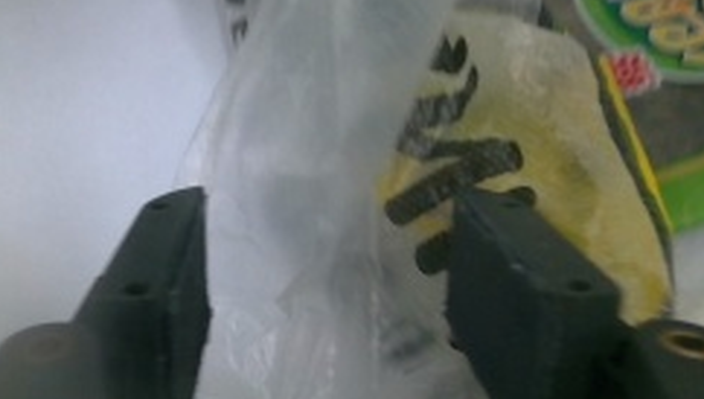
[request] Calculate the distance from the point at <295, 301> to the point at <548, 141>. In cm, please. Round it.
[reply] 6 cm.
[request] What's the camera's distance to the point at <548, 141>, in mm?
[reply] 120 mm.
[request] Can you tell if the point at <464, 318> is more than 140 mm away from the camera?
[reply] No.
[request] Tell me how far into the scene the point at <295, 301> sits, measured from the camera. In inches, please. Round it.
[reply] 5 in.
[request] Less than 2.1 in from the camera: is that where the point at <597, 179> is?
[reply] No.
